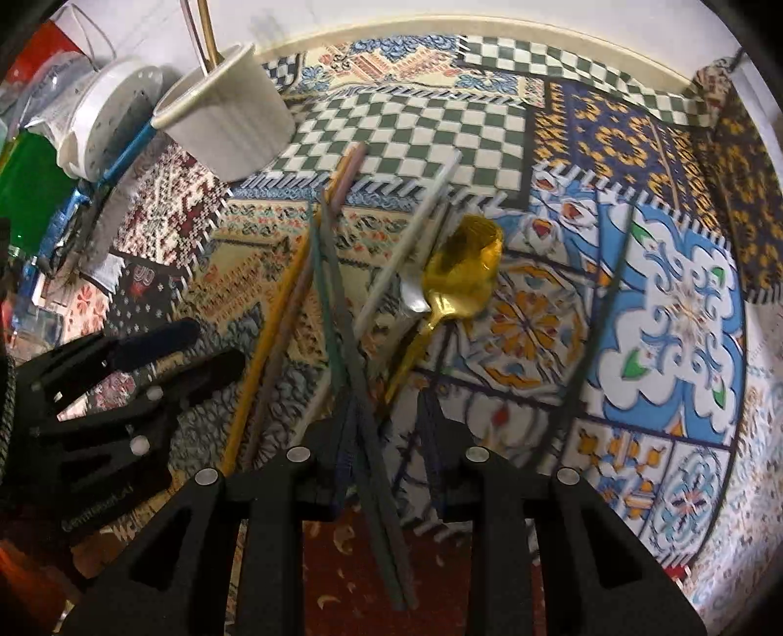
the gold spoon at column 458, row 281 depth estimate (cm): 12.6
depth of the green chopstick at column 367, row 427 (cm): 12.7
